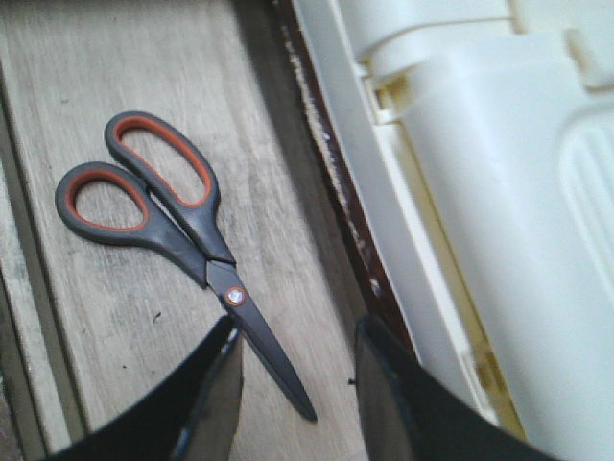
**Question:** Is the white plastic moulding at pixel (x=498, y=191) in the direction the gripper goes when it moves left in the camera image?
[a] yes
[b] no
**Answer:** [b]

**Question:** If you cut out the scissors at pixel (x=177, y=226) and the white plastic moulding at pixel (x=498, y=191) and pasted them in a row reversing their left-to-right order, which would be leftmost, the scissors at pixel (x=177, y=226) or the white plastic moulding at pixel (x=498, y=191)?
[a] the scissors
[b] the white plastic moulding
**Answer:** [b]

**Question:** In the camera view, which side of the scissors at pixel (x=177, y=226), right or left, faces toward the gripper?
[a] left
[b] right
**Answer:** [b]

